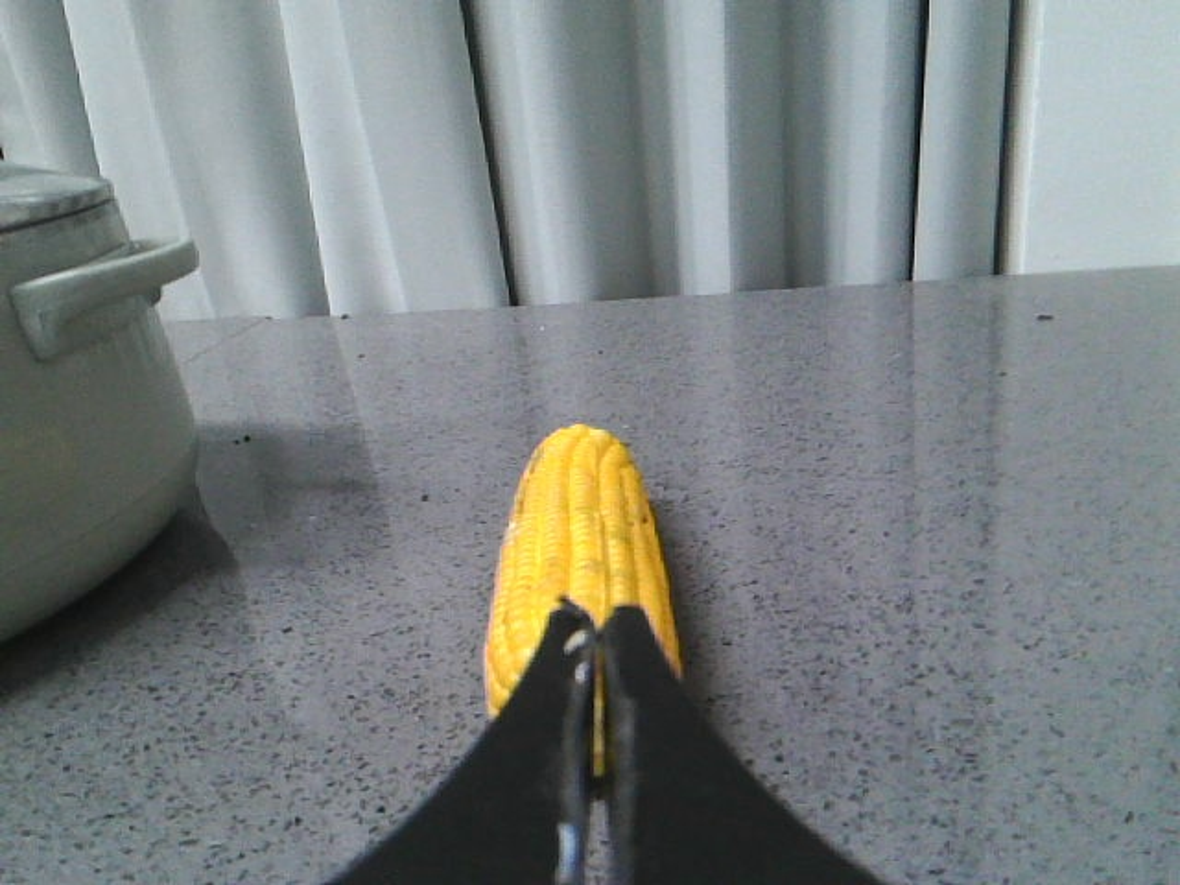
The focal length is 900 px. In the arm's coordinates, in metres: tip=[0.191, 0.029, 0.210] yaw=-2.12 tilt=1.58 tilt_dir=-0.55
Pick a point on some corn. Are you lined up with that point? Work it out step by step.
Corn: at (576, 535)
Where the gripper would land if lowered vertically: below the image
Gap right in the image ≈ -0.012 m
Gap up in the image ≈ 0.126 m
Image right, in the arm's axes = (cos(yaw), sin(yaw)) = (cos(-2.12), sin(-2.12)) = (-0.522, -0.853)
Image up, in the arm's axes = (-sin(yaw), cos(yaw)) = (0.853, -0.522)
Move = gap right × image right + gap up × image up = -0.012 × (-0.522, -0.853) + 0.126 × (0.853, -0.522) = (0.114, -0.056) m
Target = tip + move = (0.191, 0.029) + (0.114, -0.056) = (0.305, -0.027) m
Distance to move = √(0.114² + (-0.056)²) = 0.127 m
Lined up (within 0.02 m)? 0.127 ≥ 0.02, so no
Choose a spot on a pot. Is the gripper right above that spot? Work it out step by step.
Pot: at (74, 424)
Where the gripper would land if lowered vertically: below the image
Gap right in the image ≈ -0.180 m
Gap up in the image ≈ 0.194 m
Image right, in the arm's axes = (cos(yaw), sin(yaw)) = (cos(-2.12), sin(-2.12)) = (-0.522, -0.853)
Image up, in the arm's axes = (-sin(yaw), cos(yaw)) = (0.853, -0.522)
Move = gap right × image right + gap up × image up = -0.180 × (-0.522, -0.853) + 0.194 × (0.853, -0.522) = (0.259, 0.052) m
Target = tip + move = (0.191, 0.029) + (0.259, 0.052) = (0.450, 0.081) m
Distance to move = √(0.259² + 0.052²) = 0.264 m
Lined up (within 0.02 m)? 0.264 ≥ 0.02, so no
